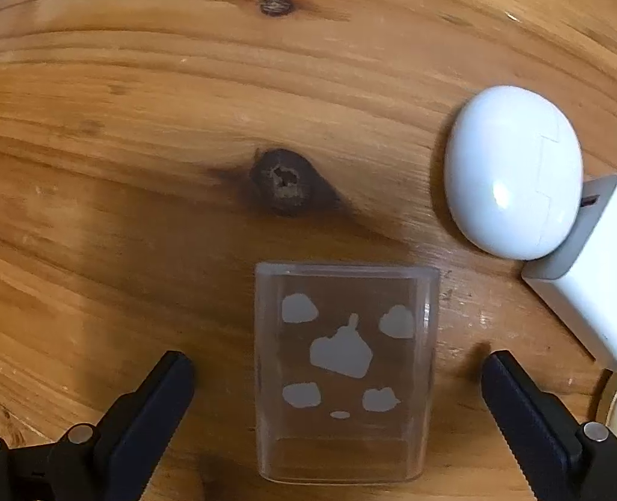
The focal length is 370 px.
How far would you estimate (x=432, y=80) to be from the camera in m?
0.11

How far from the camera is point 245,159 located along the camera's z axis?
0.372 ft

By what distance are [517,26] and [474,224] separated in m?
0.09

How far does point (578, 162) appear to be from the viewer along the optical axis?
88 millimetres

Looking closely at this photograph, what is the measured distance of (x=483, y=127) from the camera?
0.09 meters

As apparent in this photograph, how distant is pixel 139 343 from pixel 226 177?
0.06 meters

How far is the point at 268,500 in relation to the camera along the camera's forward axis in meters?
0.11

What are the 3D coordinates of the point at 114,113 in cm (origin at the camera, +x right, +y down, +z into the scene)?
(-7.2, -5.0, 11.6)

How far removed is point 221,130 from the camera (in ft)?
0.37

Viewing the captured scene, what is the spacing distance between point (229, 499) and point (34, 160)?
15.3 cm

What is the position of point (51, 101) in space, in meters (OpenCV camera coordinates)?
(-0.108, -0.061, 0.118)

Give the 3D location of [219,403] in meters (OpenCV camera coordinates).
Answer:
(-0.030, 0.051, 0.114)

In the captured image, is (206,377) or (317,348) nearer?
(317,348)

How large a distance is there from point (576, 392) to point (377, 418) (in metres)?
0.09

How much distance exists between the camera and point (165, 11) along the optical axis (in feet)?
0.38

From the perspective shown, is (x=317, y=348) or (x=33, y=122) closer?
(x=317, y=348)

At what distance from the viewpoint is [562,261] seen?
0.09m

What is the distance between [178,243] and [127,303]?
0.03m

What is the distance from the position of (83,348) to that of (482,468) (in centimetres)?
15.5

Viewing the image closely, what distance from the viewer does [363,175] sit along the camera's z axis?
11.2cm

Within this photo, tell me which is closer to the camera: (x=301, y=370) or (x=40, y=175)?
(x=301, y=370)
